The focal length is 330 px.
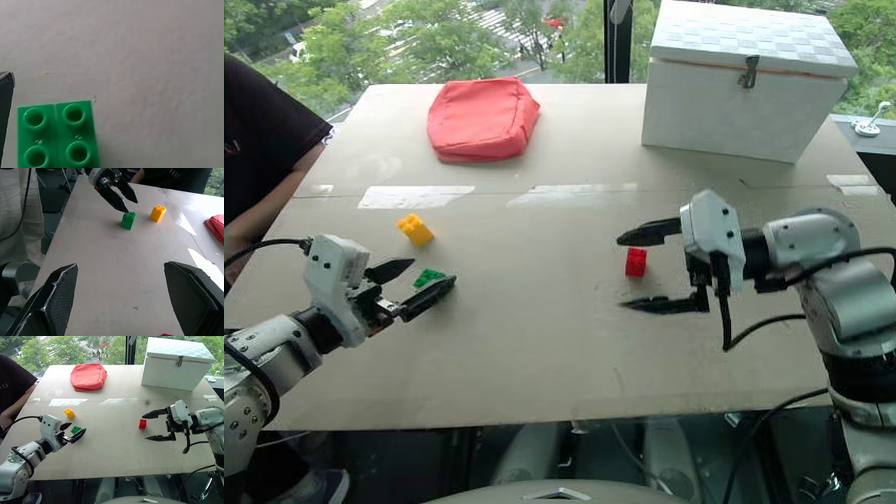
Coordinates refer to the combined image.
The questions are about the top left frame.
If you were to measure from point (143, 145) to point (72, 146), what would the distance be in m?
0.051

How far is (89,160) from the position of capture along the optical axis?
0.393 feet

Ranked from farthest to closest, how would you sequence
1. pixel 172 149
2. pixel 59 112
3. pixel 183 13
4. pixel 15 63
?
1. pixel 183 13
2. pixel 15 63
3. pixel 172 149
4. pixel 59 112

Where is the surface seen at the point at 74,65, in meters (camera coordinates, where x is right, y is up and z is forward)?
(-0.021, 0.011, 0.185)

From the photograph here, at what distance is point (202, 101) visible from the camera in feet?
0.582

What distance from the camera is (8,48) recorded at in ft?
0.618

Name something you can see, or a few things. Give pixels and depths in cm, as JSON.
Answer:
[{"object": "green cube", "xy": [58, 149], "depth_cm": 12.5}]

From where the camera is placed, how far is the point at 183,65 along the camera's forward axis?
18.9cm

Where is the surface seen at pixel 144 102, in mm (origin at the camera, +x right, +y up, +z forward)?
(17, -9, 175)

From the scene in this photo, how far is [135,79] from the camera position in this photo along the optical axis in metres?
0.182

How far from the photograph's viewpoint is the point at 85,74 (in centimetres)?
18.2

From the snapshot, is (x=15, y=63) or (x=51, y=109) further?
(x=15, y=63)

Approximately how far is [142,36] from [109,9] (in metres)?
0.030

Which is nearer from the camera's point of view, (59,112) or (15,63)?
(59,112)

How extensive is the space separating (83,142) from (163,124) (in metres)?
0.059

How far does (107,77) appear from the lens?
0.182 metres

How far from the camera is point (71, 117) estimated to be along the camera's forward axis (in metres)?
0.131
